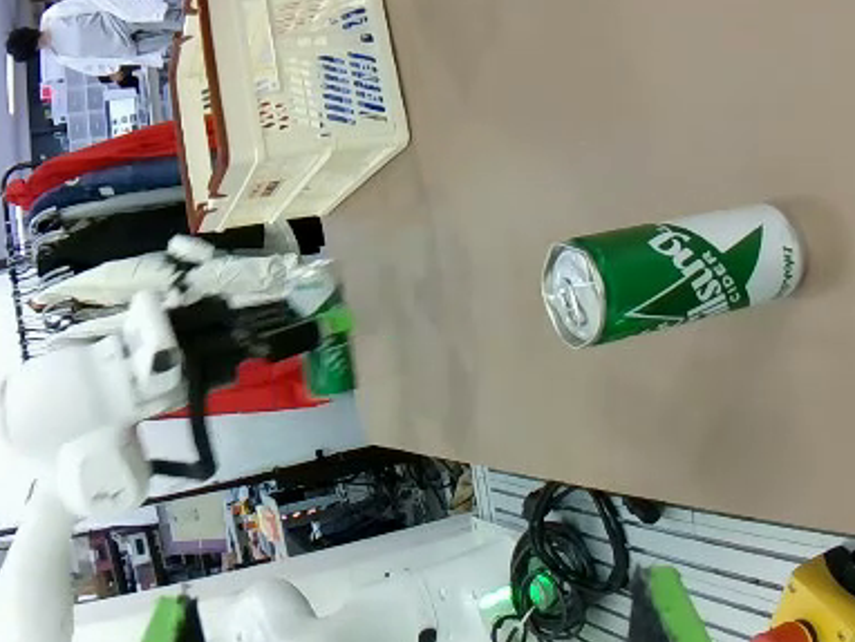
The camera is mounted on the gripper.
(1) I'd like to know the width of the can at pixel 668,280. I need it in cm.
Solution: 4.7 cm.
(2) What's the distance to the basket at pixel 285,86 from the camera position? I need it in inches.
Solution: 31.4 in.
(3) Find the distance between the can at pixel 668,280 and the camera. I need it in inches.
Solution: 14.0 in.
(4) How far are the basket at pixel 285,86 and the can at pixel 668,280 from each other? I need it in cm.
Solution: 57.0 cm.
